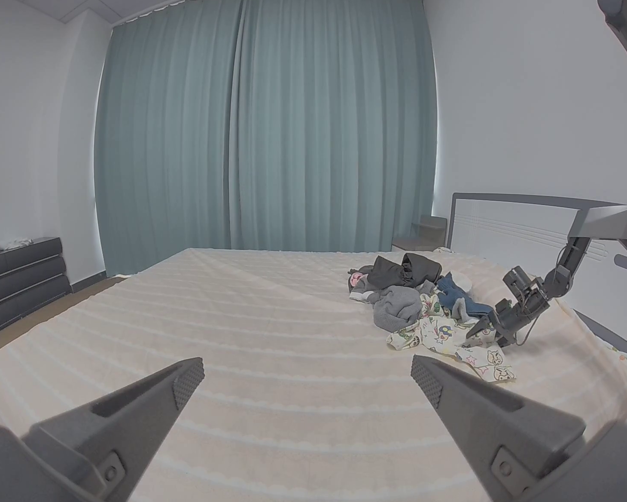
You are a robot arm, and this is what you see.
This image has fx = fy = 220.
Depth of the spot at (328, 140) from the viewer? about 5.3 feet
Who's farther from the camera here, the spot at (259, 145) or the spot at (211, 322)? the spot at (259, 145)
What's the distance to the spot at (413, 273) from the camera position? about 2.2 feet
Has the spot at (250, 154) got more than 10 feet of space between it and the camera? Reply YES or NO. NO
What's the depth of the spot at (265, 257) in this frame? about 4.5 feet
